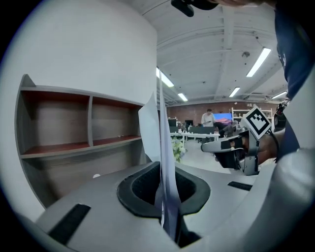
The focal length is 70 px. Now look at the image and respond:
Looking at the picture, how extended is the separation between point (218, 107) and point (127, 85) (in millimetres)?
5346

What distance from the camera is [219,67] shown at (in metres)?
1.592

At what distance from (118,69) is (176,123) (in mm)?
2594

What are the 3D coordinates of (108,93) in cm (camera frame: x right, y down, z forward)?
(-32.2, -20.1, 39.7)

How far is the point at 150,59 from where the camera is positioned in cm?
72.8

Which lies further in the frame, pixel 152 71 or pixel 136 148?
pixel 152 71

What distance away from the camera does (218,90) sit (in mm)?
2935

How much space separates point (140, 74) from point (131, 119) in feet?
1.486

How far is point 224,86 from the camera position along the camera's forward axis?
247.7 cm

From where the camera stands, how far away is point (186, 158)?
2.341 meters

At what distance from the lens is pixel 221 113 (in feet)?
12.282

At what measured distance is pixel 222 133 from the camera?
2.408 m

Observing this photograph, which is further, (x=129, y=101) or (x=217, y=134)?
(x=217, y=134)

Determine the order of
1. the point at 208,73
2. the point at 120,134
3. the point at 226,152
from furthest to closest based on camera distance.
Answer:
the point at 208,73, the point at 120,134, the point at 226,152

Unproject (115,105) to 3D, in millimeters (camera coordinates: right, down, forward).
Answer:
(-284, -125, 434)

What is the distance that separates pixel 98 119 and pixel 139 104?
0.863ft

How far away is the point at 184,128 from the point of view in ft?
9.150
